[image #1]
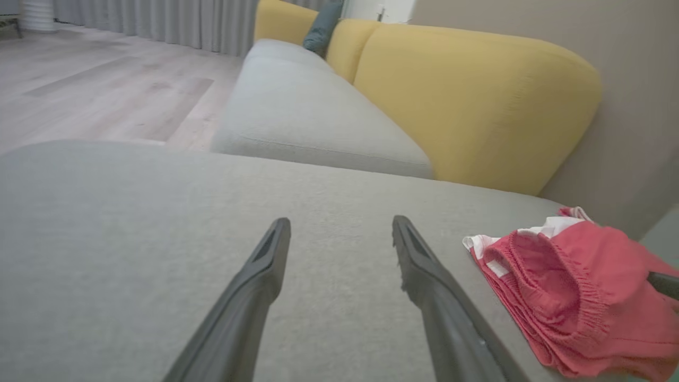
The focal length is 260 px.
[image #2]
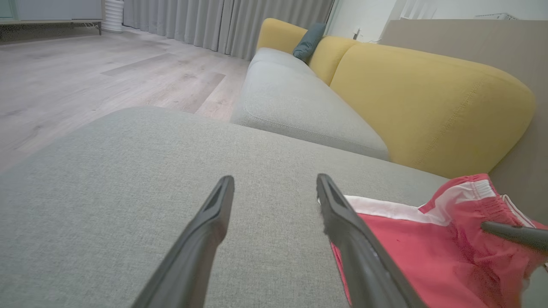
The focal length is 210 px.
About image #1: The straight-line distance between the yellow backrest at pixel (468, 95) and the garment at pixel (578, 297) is 59.6 centimetres.
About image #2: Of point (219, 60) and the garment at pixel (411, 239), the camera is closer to the garment at pixel (411, 239).
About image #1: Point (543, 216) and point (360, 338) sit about 45.3 centimetres from each other.
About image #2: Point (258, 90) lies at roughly 80.3 centimetres from the camera.
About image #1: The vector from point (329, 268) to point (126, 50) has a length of 303.5 centimetres.
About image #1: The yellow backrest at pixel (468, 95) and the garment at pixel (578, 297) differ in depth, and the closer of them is the garment.
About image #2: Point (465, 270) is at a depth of 22.9 centimetres.
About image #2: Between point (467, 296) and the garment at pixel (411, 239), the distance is 7.6 centimetres.
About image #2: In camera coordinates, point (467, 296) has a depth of 20.4 centimetres.
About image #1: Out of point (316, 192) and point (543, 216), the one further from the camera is point (543, 216).
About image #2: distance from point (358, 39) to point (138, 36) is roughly 279.0 centimetres
